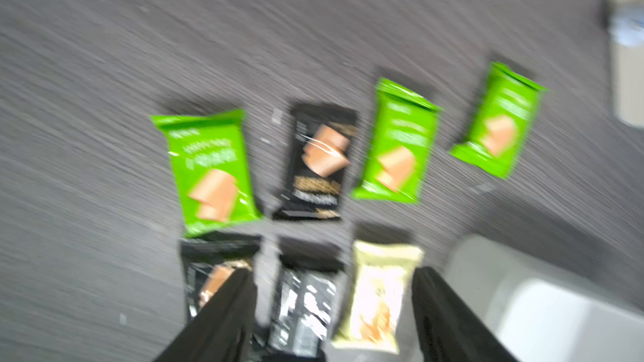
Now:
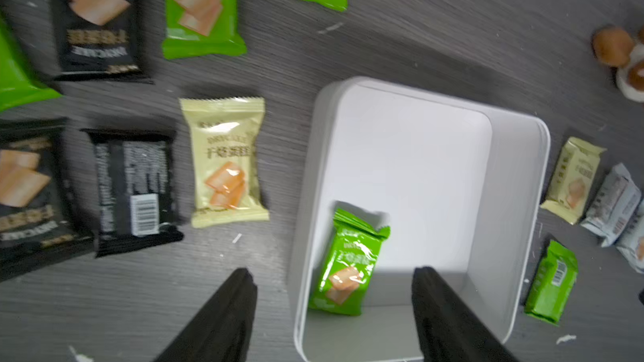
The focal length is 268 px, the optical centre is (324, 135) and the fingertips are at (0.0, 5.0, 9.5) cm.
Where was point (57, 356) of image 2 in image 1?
out of view
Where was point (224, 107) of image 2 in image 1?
[389, 252]
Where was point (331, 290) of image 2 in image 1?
out of view
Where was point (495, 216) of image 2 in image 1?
out of view
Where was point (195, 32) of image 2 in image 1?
[387, 188]
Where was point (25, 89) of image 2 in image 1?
[248, 217]
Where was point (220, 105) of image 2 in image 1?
[387, 250]
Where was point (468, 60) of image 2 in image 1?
[586, 230]
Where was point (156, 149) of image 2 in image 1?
[327, 279]
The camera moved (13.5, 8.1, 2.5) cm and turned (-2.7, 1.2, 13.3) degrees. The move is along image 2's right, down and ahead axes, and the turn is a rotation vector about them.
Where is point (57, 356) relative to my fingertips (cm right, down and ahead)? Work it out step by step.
Match in image 1: out of view, so can't triangulate
Estimated depth ≈ 18.7 cm
Right of the camera ≈ -18.7 cm
Down from the camera ≈ 14.5 cm
Offset = (right, down, depth) - fingertips = (-18.7, 14.5, 18.7) - (0.0, 5.0, 9.5) = (-18.7, 9.5, 9.2) cm
Would the fingertips close on that exact spot? no
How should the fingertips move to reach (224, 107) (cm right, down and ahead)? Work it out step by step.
Match in image 1: (389, 252)
Lens distortion: small
Without the rotation = (389, 252) rotated by (2.7, -1.2, -13.3) degrees = (405, 220)
Parallax in x = 405 - 224 = 181 px
Pixels from centre = 405 - 324 = 81 px
Depth = (focal length * move right - pixels from centre * move ahead) / parallax = (268 * 13.5 - 81 * 2.5) / 181 = (3618 - 202.5) / 181 = 3415.5 / 181 = 18.9 cm
Right of the camera = (x - centre x) * depth / focal length = (224 - 324) * 18.9 / 268 = -7.1 cm
Down from the camera = (y - centre y) * depth / focal length = (107 - 135) * 18.9 / 268 = -2.0 cm
Offset = (right, down, depth) - fingertips = (-7.1, -2.0, 18.9) - (0.0, 5.0, 9.5) = (-7.1, -7.0, 9.4) cm
Would the fingertips close on that exact spot? no
